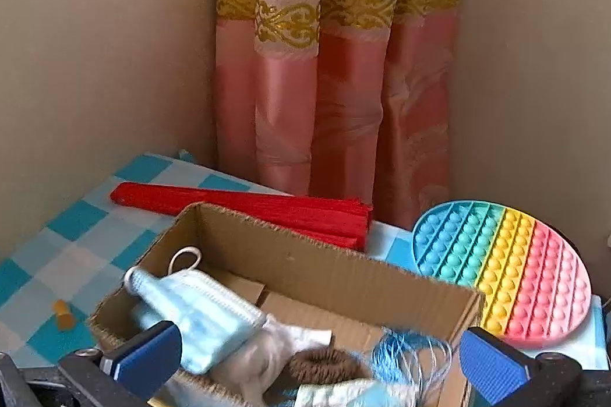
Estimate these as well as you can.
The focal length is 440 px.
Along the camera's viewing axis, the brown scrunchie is 27.1 centimeters out.
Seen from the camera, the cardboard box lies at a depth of 32.3 centimeters.
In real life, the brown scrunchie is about 4.9 centimeters long.
